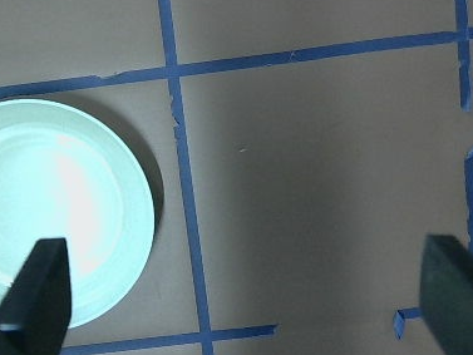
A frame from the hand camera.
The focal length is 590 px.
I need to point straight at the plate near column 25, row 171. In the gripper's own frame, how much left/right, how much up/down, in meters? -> Move 0.167 m to the left and 0.081 m down.
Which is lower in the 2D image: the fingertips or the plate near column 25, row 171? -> The fingertips are lower in the 2D image.
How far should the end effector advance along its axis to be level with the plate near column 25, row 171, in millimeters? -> Roughly 321 mm.
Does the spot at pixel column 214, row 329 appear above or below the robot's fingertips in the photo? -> The spot at pixel column 214, row 329 appears below the robot's fingertips in the photo.
